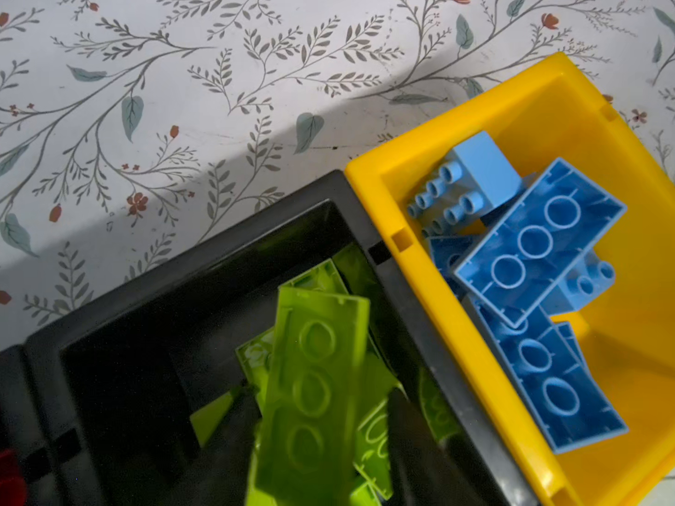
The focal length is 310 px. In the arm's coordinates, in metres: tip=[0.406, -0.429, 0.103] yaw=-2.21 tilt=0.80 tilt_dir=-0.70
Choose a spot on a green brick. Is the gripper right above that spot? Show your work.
Green brick: at (316, 393)
Going straight down, the gripper lands at: (317, 404)
Error right in the picture ≈ -0.001 m
Error up in the picture ≈ 0.004 m
Picture right, in the arm's axes = (cos(yaw), sin(yaw)) = (cos(-2.21), sin(-2.21)) = (-0.597, -0.803)
Picture up, in the arm's axes = (-sin(yaw), cos(yaw)) = (0.803, -0.597)
Move = error right × picture right + error up × picture up = -0.001 × (-0.597, -0.803) + 0.004 × (0.803, -0.597) = (0.004, -0.002) m
New position = tip + move = (0.406, -0.429) + (0.004, -0.002) = (0.410, -0.431) m
Length of the move = √(0.004² + (-0.002)²) = 0.004 m
Lined up (within 0.02 m)? 0.004 < 0.02, so yes
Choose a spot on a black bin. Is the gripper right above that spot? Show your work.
Black bin: at (187, 283)
Going straight down, the gripper lands at: (317, 404)
Error right in the picture ≈ -0.045 m
Error up in the picture ≈ 0.035 m
Picture right, in the arm's axes = (cos(yaw), sin(yaw)) = (cos(-2.21), sin(-2.21)) = (-0.597, -0.803)
Picture up, in the arm's axes = (-sin(yaw), cos(yaw)) = (0.803, -0.597)
Move = error right × picture right + error up × picture up = -0.045 × (-0.597, -0.803) + 0.035 × (0.803, -0.597) = (0.055, 0.015) m
New position = tip + move = (0.406, -0.429) + (0.055, 0.015) = (0.461, -0.414) m
Length of the move = √(0.055² + 0.015²) = 0.057 m
Lined up (within 0.02 m)? 0.057 ≥ 0.02, so no
